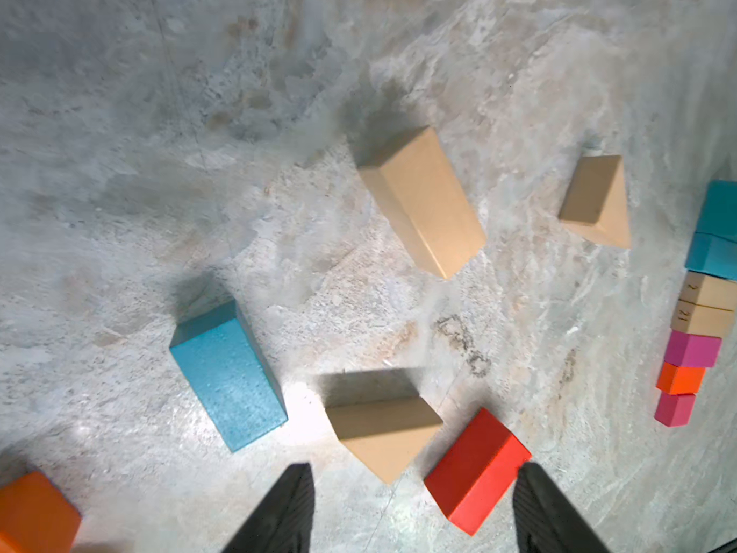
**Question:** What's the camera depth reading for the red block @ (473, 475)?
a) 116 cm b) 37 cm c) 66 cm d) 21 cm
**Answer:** d

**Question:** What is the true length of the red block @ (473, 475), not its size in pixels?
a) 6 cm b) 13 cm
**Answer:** a

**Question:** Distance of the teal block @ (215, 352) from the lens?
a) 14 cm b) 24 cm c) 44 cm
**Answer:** a

